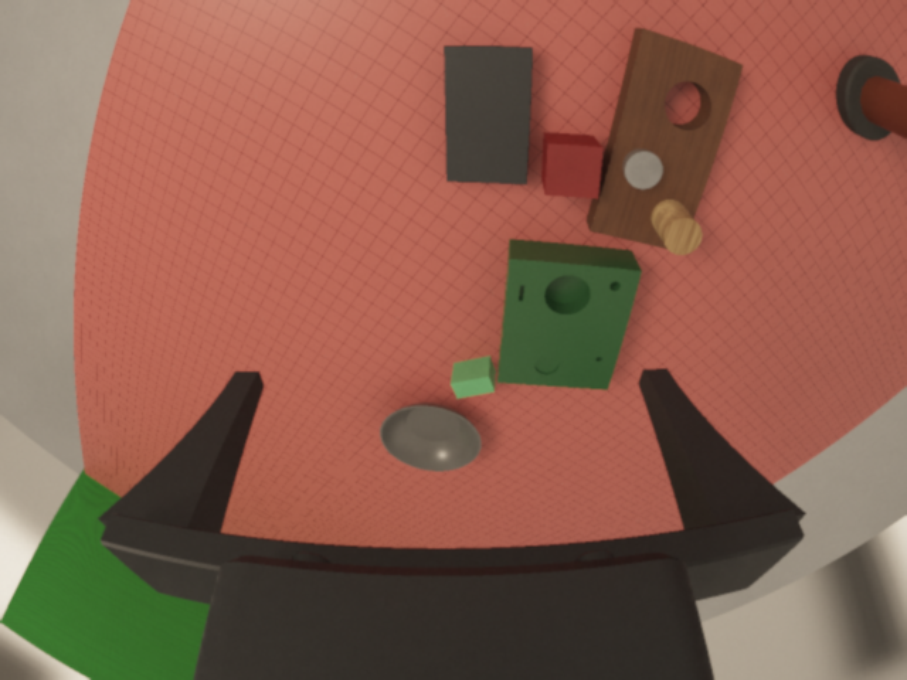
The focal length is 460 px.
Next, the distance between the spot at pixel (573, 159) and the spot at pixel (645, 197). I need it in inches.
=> 3.3
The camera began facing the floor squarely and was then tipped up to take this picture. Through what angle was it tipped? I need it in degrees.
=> 38
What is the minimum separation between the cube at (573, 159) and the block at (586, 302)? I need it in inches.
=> 2.6
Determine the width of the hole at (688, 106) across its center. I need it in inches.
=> 1.8
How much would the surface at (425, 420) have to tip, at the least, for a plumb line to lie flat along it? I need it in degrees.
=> 90
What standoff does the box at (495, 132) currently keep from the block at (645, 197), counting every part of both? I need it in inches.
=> 2.6
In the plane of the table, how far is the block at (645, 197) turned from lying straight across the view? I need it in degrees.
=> 83
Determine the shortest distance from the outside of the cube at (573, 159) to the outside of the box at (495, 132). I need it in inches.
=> 0.5
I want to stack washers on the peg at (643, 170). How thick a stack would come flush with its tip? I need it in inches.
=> 0.4
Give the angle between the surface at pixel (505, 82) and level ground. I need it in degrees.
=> 0
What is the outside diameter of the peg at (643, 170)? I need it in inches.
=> 1.4
